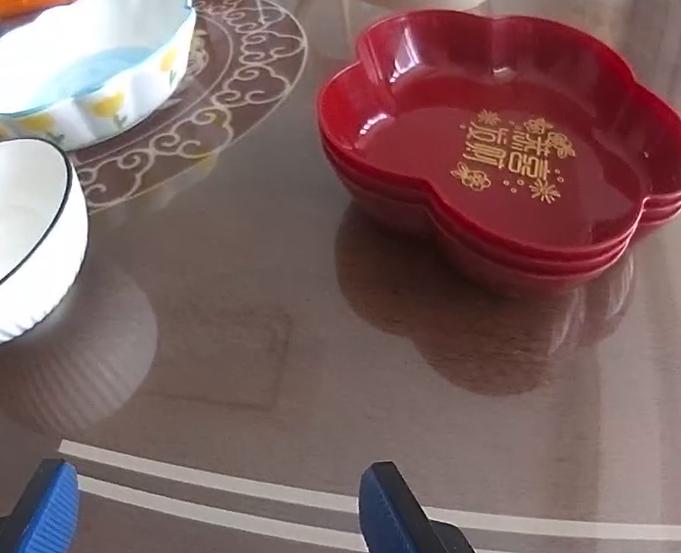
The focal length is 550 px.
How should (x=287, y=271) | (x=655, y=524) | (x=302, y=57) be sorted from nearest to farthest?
(x=655, y=524) → (x=287, y=271) → (x=302, y=57)

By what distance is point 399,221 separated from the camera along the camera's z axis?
0.747 ft

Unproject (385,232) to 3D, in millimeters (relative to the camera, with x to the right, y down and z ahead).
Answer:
(21, -21, 260)

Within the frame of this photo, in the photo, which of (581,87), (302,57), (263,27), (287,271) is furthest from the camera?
(263,27)

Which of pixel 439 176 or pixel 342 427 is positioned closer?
pixel 342 427

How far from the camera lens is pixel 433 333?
22.6 centimetres

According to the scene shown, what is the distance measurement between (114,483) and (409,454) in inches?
4.50

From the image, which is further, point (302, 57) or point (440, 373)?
point (302, 57)

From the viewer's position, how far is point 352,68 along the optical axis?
25.2cm

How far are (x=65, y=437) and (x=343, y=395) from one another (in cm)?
11.7

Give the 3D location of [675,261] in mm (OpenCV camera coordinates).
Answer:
(173, -12, 244)

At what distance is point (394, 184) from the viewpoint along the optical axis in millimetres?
207

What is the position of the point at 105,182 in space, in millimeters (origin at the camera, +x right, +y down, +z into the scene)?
(-135, -58, 297)

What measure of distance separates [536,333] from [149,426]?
0.17m

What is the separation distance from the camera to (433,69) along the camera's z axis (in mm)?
293

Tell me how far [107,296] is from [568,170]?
9.16 inches

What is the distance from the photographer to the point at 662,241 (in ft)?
0.82

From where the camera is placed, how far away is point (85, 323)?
23.7 cm

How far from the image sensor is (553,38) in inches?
10.91

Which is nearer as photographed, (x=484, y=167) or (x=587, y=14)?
(x=484, y=167)

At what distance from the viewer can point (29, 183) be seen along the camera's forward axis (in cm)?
23.6

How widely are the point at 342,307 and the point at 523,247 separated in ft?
0.28

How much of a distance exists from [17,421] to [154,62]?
0.695 ft
